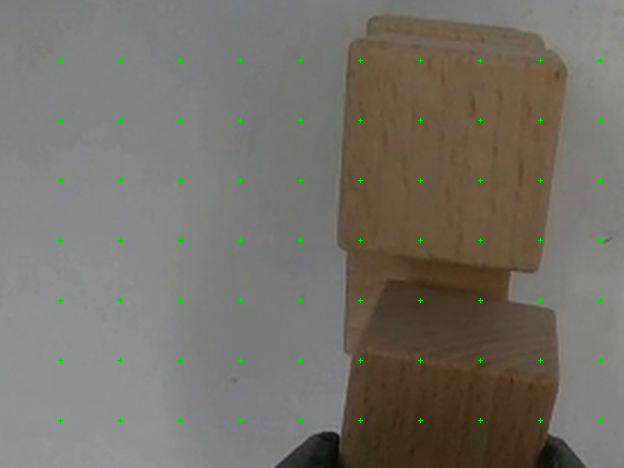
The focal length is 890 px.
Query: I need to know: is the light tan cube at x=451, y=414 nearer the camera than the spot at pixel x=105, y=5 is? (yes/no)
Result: Yes
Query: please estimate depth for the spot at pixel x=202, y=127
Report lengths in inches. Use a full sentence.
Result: The depth of the spot at pixel x=202, y=127 is 8.2 in.
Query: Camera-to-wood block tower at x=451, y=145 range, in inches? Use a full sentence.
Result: The wood block tower at x=451, y=145 has a depth from the camera of 4.8 in.
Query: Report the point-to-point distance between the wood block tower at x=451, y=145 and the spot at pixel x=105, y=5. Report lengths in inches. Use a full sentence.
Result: Measured in 3D, the distance from the wood block tower at x=451, y=145 to the spot at pixel x=105, y=5 is 4.4 in.
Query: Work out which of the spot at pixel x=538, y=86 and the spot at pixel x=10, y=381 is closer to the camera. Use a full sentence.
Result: Comparing the spot at pixel x=538, y=86 with the spot at pixel x=10, y=381, the nearer to the camera is the spot at pixel x=538, y=86.
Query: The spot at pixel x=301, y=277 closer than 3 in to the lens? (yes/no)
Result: No
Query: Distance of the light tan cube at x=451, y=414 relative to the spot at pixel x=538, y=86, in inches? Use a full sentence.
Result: The vector from the spot at pixel x=538, y=86 to the light tan cube at x=451, y=414 has a length of 1.9 in.
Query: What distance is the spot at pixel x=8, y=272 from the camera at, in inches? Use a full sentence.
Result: By my estimate, the spot at pixel x=8, y=272 is 9.0 in from the camera.
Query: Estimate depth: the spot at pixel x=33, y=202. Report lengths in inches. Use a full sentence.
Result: From where the picture was taken, the spot at pixel x=33, y=202 is about 8.8 in away.
